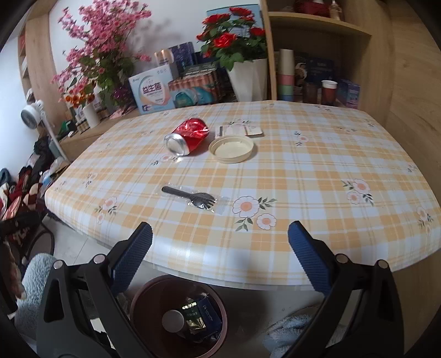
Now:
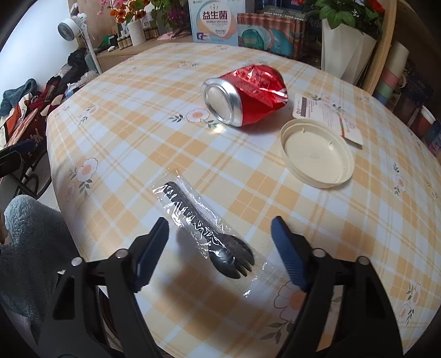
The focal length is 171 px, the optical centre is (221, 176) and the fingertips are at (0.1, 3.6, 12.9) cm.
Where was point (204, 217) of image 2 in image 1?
[185, 192]
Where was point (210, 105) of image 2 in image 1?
[171, 149]
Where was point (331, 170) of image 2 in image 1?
[242, 153]
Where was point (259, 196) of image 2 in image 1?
[207, 176]
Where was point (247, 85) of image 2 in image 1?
[186, 132]
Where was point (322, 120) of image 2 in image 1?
[232, 133]
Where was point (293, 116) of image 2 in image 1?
[215, 138]
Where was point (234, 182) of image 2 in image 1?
[194, 176]
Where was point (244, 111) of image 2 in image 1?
[188, 145]
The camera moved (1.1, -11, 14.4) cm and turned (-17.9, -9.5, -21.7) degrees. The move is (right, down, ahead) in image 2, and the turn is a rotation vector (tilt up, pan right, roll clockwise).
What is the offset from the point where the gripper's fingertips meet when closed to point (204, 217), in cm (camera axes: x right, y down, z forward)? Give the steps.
Match in image 1: (185, 192)
Lens distortion: small
With the camera's turn undone = (185, 192) rotated by (17.9, 9.5, 21.7) degrees = (220, 130)
Shift in y = 130 − 217 = -87 px
Pixels from centre = 130 − 176 = -46 px
Depth = (focal length × move down − pixels from centre × move ahead) ÷ shift = (171 × (-11) − (-46) × 14.4) ÷ (-87) = (-1881 − (-662.4)) ÷ (-87) = -1218.6 ÷ (-87) = 14.0 cm
Right of the camera = (x − centre x) × depth ÷ focal length = (204 − 221) × 14.0 ÷ 171 = -1.4 cm
Down from the camera = (y − centre y) × depth ÷ focal length = (217 − 176) × 14.0 ÷ 171 = 3.4 cm
Offset = (right, down, depth) − fingertips = (-1.4, 3.4, 14.0) − (0.1, 3.6, 12.9) = (-1.5, -0.2, 1.1) cm
Between the fingers? maybe
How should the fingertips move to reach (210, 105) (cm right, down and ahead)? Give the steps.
Match in image 1: (171, 149)
Lens distortion: small
With the camera's turn undone = (171, 149) rotated by (17.9, 9.5, 21.7) degrees = (221, 79)
Shift in y = 79 − 105 = -26 px
Pixels from centre = 79 − 176 = -97 px
Depth = (focal length × move down − pixels from centre × move ahead) ÷ shift = (171 × (-11) − (-97) × 14.4) ÷ (-26) = (-1881 − (-1396.8)) ÷ (-26) = -484.2 ÷ (-26) = 18.6 cm
Right of the camera ≈ -1.2 cm
Down from the camera ≈ -8.3 cm
Offset = (right, down, depth) − fingertips = (-1.2, -8.3, 18.6) − (0.1, 3.6, 12.9) = (-1.3, -11.9, 5.7) cm
Between the fingers? no
